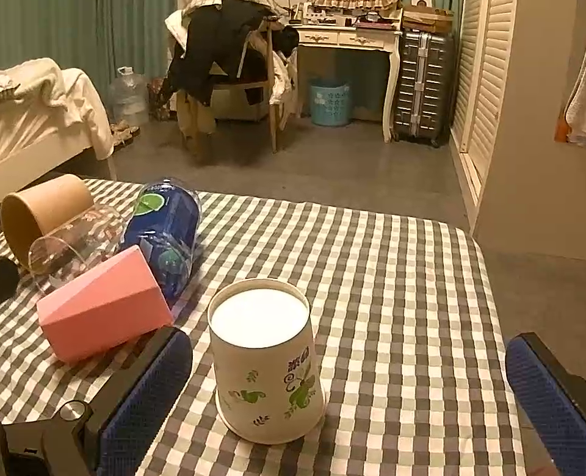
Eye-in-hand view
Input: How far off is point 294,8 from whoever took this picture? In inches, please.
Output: about 92.0 inches
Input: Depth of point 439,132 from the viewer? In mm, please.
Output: about 2254 millimetres
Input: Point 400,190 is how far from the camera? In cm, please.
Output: about 171.4 centimetres
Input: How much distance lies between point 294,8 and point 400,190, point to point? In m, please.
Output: about 1.636 metres
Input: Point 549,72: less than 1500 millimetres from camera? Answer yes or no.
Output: yes
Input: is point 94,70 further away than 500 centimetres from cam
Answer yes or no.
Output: no
